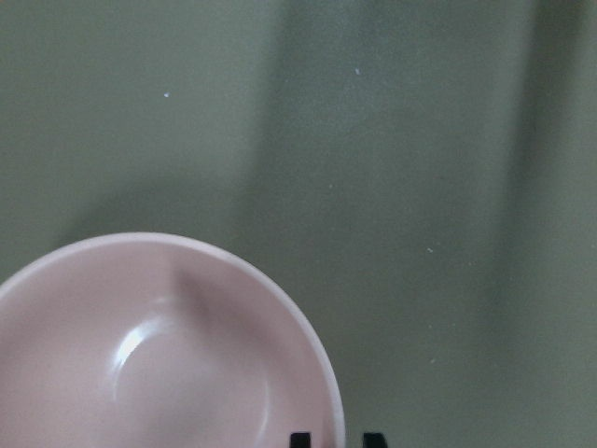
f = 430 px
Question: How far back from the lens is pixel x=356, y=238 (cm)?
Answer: 20 cm

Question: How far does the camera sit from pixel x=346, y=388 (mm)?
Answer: 196 mm

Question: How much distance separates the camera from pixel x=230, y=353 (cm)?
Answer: 19 cm

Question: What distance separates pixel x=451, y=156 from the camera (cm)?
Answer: 20 cm

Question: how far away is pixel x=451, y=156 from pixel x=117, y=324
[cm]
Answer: 17 cm

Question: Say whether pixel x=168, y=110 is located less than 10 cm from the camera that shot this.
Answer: no

